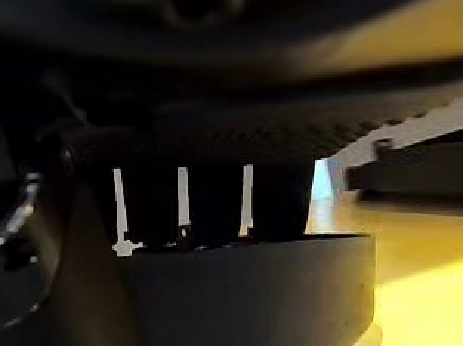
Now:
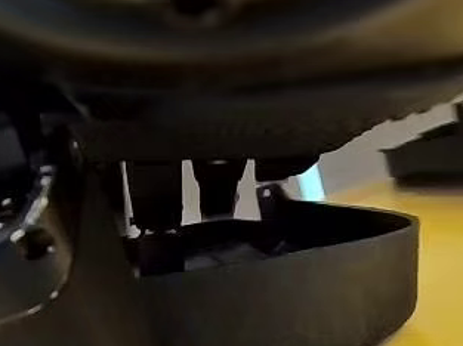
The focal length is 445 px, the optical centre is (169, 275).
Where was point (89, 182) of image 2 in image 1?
on the gripper
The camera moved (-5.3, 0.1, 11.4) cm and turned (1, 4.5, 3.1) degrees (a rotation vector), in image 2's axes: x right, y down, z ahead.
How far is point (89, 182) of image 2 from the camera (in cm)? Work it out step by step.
In image 1: it moves with the camera, so can't triangulate
Depth ≈ 6.2 cm
